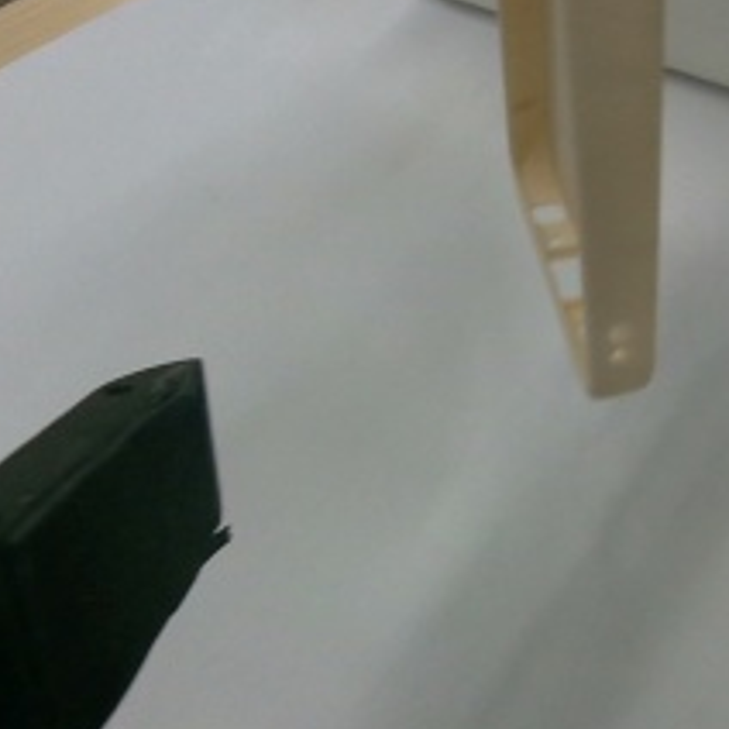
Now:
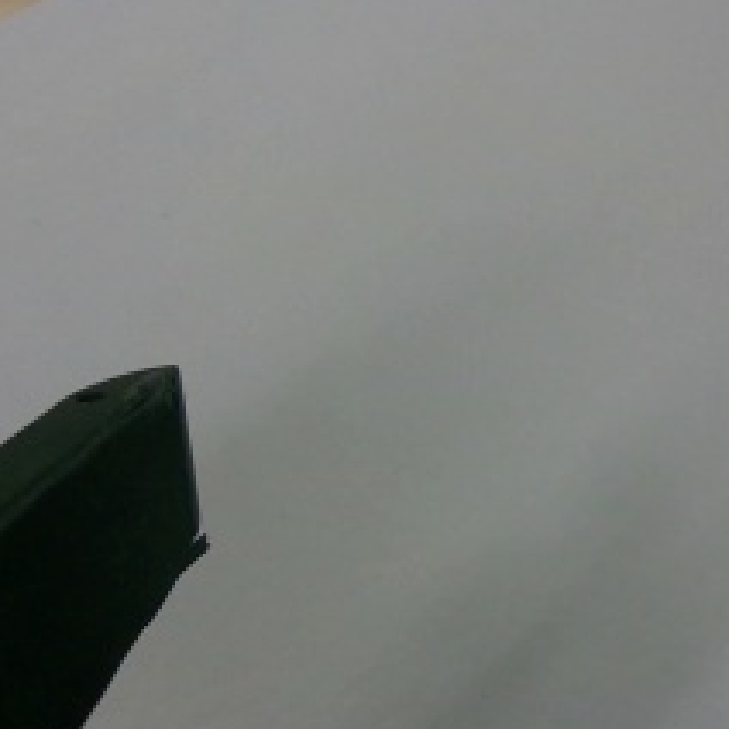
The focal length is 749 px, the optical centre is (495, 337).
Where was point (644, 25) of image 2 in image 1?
[315, 271]
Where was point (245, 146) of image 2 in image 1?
out of view
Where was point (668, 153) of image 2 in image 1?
[326, 460]
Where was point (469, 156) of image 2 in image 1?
hidden
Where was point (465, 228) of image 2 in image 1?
hidden
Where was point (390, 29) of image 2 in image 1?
[17, 307]
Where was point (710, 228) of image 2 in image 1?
[365, 572]
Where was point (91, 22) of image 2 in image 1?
out of view
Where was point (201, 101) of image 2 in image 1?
out of view
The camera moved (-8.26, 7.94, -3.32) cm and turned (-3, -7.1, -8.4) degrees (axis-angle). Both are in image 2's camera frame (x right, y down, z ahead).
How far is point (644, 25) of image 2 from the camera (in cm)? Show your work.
In image 1: (315, 271)
Lens distortion: small
With the camera's turn undone = (315, 271) rotated by (3, 7.1, 8.4) degrees = (424, 215)
Shift in x = 424 - 644 = -220 px
Pixels from centre = 424 - 495 = -71 px
Depth = (focal length * move right - pixels from centre * move ahead) / shift = (749 * (-8.26) - (-71) * (-3.32)) / (-220) = (-6186.74 - 235.72) / (-220) = -6422.46 / (-220) = 29.2 cm
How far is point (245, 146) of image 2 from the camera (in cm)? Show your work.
In image 1: out of view, so can't triangulate
Depth: about 26.4 cm
